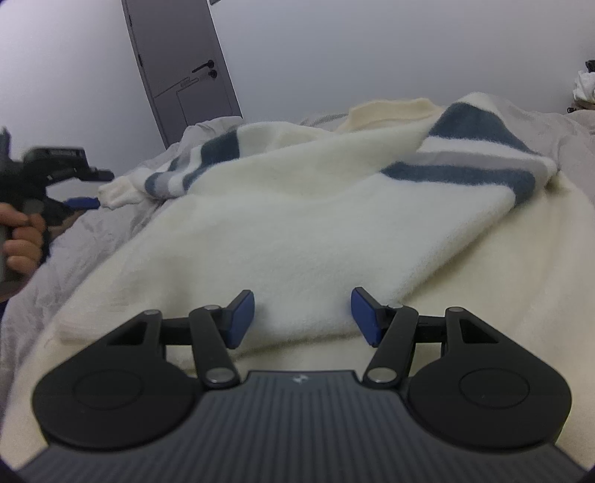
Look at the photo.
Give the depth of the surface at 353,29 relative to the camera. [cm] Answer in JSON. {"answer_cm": 83.8}
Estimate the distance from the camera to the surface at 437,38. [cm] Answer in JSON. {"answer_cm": 69.3}
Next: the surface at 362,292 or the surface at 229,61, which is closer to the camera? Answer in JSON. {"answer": "surface at 362,292"}
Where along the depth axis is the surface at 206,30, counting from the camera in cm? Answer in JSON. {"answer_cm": 114.7}
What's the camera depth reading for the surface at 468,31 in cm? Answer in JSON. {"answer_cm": 61.4}
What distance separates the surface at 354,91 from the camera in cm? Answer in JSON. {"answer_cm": 100.5}
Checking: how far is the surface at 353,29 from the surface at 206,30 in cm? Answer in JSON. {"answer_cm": 86.2}
